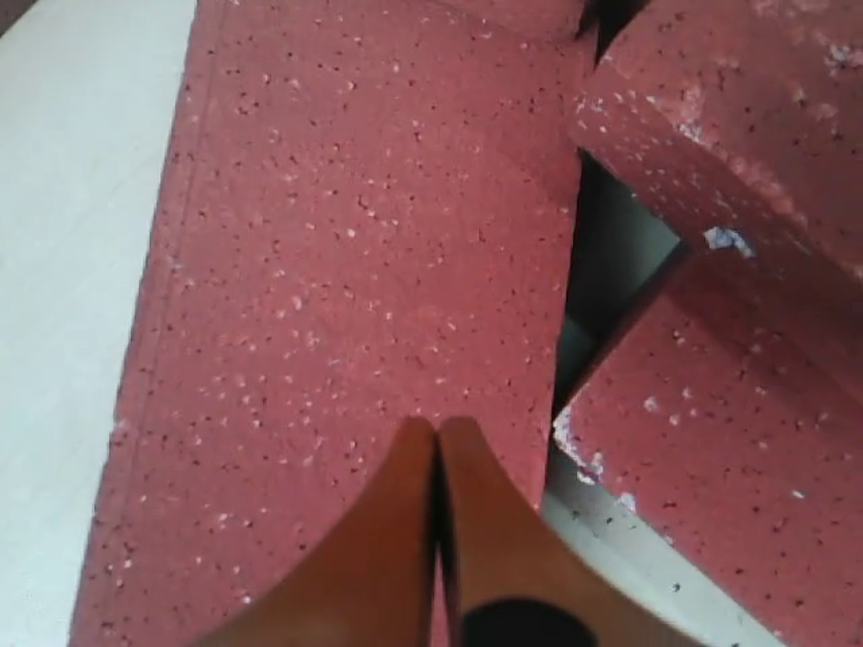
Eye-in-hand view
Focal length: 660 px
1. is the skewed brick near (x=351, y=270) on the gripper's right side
No.
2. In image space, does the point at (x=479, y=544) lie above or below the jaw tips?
Below.
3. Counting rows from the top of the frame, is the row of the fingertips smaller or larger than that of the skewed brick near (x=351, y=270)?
Larger.
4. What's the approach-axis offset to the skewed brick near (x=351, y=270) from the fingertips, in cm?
7.7 centimetres.
